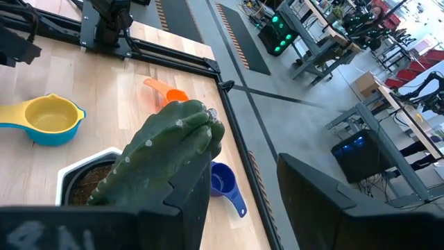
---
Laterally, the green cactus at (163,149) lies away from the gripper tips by 5 centimeters left.
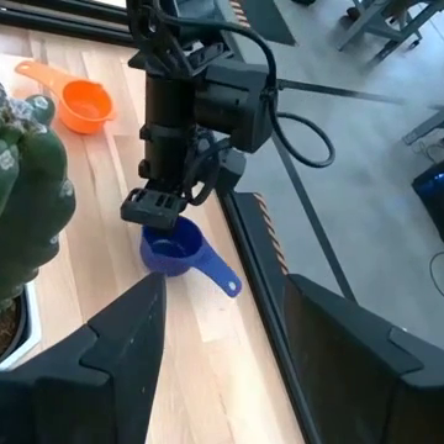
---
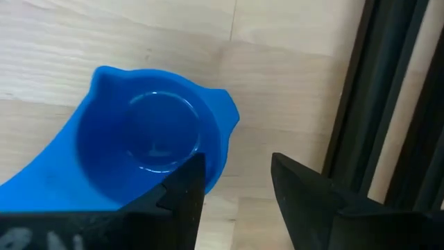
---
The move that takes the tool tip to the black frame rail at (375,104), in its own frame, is 8 centimeters right, 2 centimeters up and 3 centimeters forward.
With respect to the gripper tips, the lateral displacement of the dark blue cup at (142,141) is 5 centimeters left.
